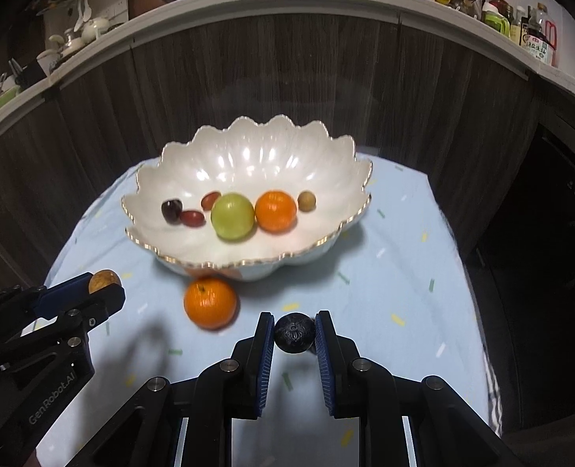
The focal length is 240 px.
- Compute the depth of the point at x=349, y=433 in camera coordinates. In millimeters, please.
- 132 mm
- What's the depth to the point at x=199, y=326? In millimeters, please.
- 202 mm
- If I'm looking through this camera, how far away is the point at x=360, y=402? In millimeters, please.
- 57 mm
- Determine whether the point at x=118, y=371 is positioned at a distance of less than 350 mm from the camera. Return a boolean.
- true
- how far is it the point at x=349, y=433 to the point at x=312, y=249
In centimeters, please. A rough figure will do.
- 15 cm
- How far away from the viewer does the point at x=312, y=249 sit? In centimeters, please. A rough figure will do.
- 18 cm
